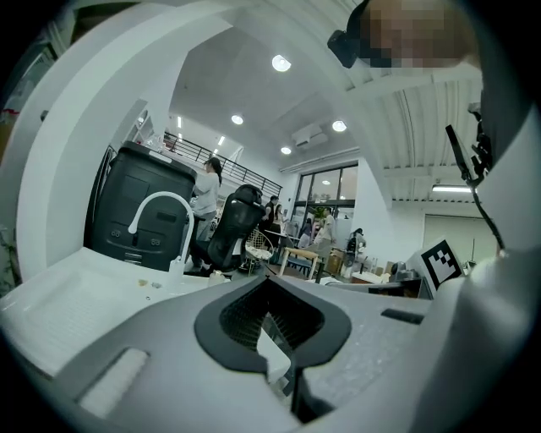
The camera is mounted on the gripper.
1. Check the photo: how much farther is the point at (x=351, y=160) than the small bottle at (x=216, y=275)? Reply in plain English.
Depth difference is 4.09 m.
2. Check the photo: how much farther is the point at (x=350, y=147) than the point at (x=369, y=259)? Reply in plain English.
Depth difference is 1.39 m.
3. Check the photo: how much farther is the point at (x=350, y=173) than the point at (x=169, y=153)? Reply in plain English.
Depth difference is 0.95 m.
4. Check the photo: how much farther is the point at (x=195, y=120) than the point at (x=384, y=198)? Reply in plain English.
Depth difference is 1.35 m.
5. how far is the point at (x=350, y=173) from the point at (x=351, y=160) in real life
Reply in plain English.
Around 0.59 m, point to point.
